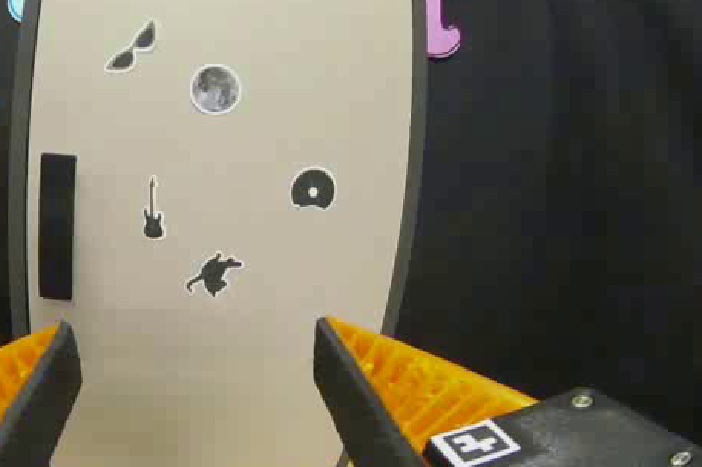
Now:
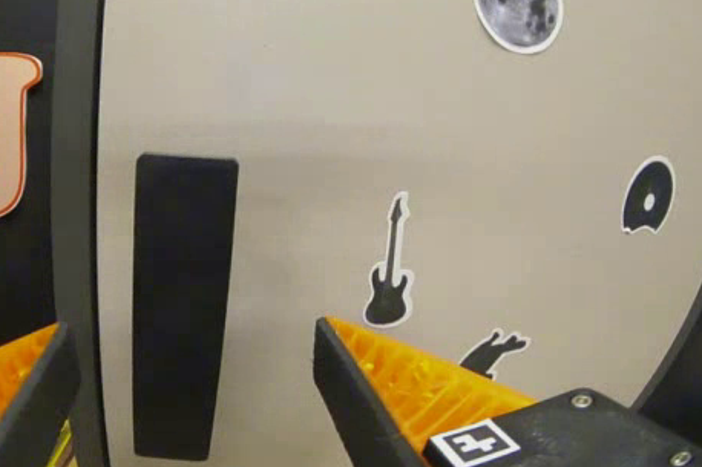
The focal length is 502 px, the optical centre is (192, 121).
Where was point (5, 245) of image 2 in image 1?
out of view
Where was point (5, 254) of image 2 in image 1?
out of view
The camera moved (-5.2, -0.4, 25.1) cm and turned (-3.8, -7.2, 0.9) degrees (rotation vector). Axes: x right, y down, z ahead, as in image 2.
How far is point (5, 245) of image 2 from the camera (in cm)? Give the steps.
Same point in image 1: out of view, so can't triangulate
Depth by eye ~ 76.1 cm
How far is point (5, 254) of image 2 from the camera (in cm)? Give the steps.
Same point in image 1: out of view, so can't triangulate
Depth by eye ~ 76.2 cm
